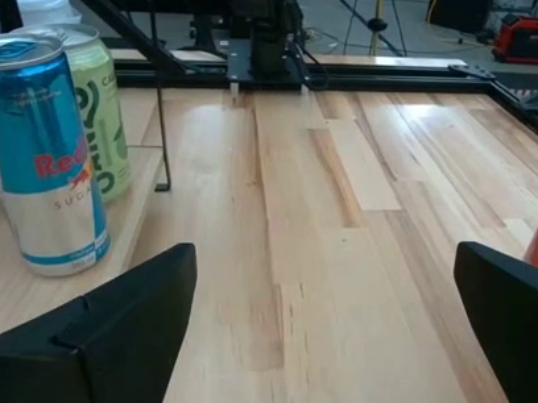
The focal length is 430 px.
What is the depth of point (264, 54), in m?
0.639
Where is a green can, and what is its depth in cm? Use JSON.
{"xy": [87, 52], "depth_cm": 26.5}
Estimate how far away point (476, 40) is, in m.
4.112
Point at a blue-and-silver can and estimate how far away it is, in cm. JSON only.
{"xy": [5, 70], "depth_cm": 19.5}
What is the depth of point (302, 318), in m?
0.305
